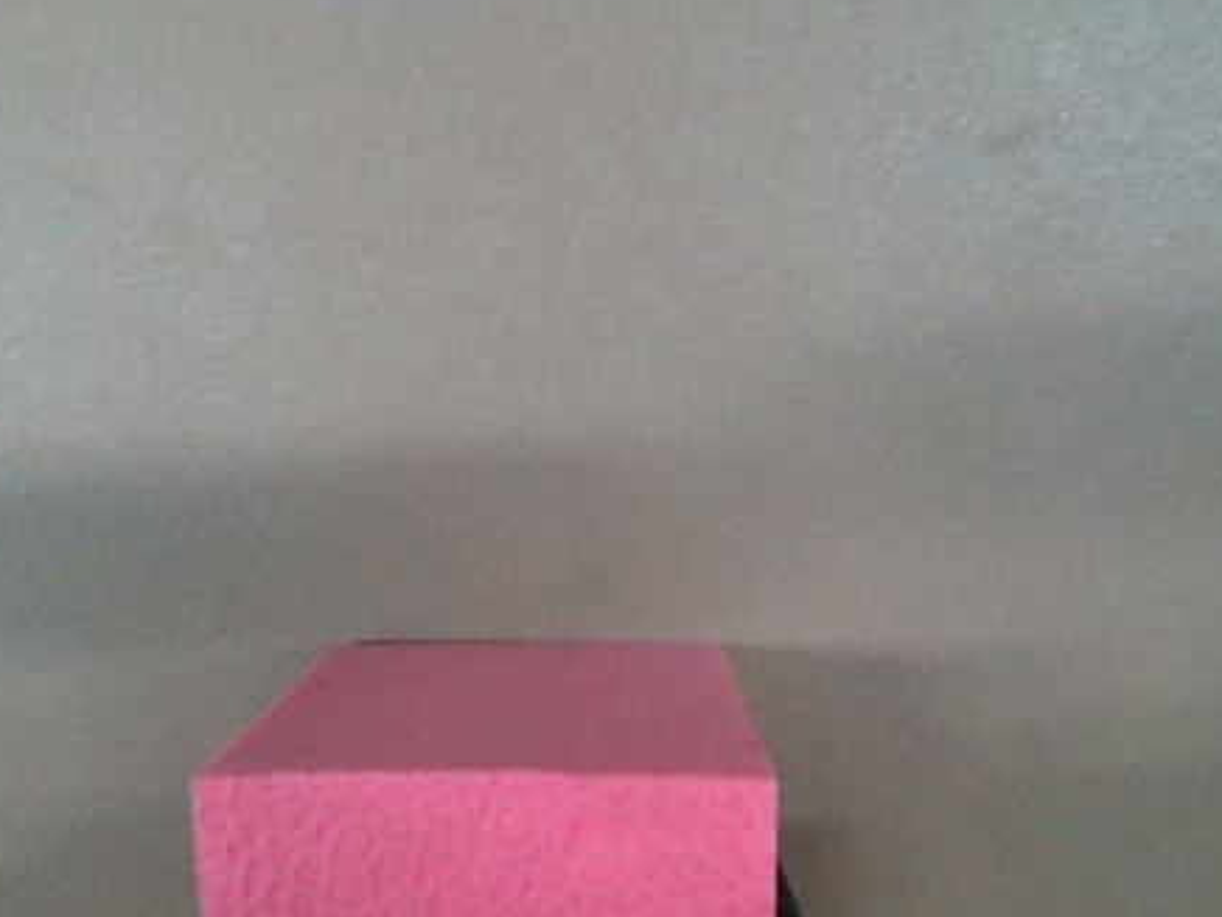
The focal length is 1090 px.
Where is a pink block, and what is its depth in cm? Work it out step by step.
Position in the image: (489, 862)
Edges: (200, 881), (774, 881)
Apparent size = 774 - 200 = 574 px
True size ~ 5.7 cm
Depth = focal length * true size / apparent size = 1090 * 5.7 / 574 = 10.8 cm
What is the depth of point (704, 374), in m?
0.159
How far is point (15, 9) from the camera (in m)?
0.162
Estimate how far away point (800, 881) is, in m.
0.167
